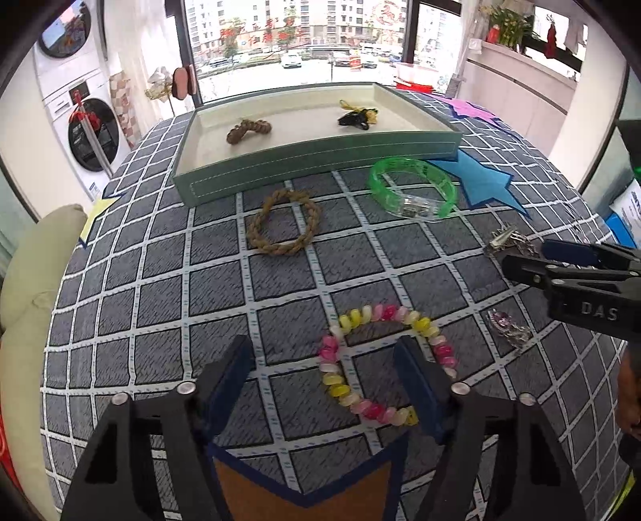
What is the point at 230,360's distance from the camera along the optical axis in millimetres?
90

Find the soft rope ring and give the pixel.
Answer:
[285,223]

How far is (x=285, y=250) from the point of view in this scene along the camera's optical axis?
15.4cm

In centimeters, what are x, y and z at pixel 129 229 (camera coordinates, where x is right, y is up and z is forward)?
(-18.0, 4.1, 17.6)

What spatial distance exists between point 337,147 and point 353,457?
212mm

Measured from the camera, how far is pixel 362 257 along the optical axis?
154 mm

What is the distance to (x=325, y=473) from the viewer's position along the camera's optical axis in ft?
0.29

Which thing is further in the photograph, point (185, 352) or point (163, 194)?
point (163, 194)

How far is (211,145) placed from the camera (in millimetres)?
245

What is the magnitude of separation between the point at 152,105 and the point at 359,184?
6.277 ft

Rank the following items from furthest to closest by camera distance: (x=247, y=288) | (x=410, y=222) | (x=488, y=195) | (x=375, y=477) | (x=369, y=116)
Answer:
(x=369, y=116) > (x=488, y=195) > (x=410, y=222) > (x=247, y=288) > (x=375, y=477)

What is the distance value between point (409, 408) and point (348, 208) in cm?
14.0

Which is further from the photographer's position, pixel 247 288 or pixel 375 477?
pixel 247 288

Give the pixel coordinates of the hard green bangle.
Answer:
[413,186]

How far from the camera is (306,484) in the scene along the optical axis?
8.4 centimetres

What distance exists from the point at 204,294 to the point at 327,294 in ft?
0.25

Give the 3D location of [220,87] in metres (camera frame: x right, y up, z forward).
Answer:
(-0.817, 1.491, 1.434)

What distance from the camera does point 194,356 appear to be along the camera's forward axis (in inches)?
4.64

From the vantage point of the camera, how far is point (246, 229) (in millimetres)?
169
